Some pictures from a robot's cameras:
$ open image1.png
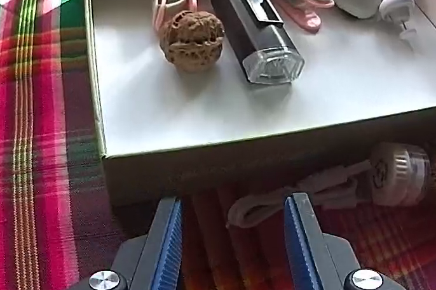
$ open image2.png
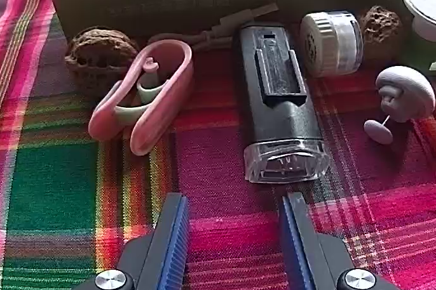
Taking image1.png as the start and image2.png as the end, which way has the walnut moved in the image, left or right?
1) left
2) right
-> 1
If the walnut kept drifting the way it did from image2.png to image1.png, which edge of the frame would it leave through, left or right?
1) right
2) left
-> 1
